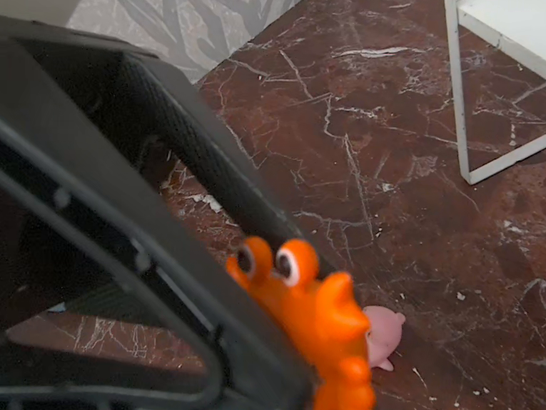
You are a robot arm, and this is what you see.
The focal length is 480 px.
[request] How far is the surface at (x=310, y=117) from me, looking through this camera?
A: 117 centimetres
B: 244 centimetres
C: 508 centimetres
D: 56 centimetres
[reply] D
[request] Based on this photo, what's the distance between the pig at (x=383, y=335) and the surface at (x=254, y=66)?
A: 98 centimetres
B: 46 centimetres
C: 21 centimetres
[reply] B
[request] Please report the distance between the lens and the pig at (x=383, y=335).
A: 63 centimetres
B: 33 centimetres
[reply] B
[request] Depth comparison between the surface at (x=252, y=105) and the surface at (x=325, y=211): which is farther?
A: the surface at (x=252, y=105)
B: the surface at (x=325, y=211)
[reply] A
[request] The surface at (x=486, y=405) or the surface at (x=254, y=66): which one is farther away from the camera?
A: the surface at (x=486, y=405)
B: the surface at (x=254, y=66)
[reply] B
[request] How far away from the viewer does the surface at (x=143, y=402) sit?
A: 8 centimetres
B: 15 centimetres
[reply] A
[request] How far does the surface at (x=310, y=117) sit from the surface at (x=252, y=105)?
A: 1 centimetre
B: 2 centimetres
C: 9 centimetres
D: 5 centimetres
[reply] C
